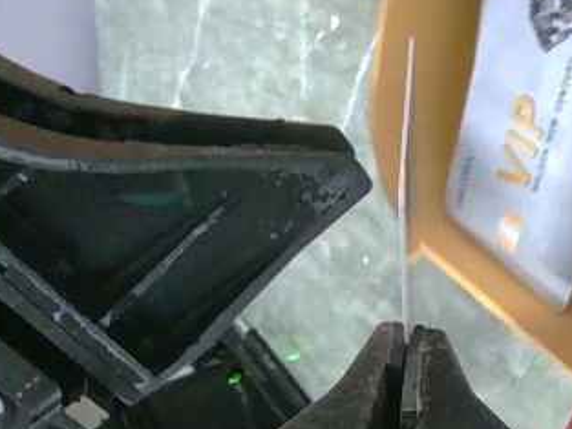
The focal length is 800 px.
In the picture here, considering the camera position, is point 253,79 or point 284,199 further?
point 253,79

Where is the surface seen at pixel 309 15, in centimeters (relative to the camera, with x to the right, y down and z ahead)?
(1.2, -8.5, 34.7)

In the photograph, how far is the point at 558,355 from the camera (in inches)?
7.57

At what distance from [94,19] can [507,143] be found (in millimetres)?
494

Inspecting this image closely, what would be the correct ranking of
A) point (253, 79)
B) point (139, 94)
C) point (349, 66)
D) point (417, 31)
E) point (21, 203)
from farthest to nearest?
point (139, 94)
point (253, 79)
point (349, 66)
point (417, 31)
point (21, 203)

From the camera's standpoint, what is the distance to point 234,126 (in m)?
0.236

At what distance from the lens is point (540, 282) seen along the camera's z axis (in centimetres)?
20.9

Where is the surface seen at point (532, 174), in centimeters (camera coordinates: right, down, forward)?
(6.5, -1.1, 20.2)

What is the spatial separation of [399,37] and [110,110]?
84 millimetres

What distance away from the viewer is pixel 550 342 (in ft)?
0.645

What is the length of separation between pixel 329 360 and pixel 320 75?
0.148m

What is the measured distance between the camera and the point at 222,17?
0.426 m

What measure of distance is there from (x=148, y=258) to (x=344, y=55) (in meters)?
0.150

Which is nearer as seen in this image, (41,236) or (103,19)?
(41,236)

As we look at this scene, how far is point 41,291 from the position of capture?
204 millimetres

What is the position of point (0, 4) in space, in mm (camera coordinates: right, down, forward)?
(-194, -146, 607)

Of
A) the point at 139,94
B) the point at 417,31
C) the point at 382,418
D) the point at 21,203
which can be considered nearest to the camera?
the point at 382,418

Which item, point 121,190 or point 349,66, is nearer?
point 121,190

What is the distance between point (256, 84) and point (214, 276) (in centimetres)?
20.3

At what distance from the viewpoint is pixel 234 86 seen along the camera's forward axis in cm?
43.4

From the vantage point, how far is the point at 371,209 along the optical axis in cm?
33.9

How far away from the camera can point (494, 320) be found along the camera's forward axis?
0.923 feet

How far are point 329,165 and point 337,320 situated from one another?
0.188 meters
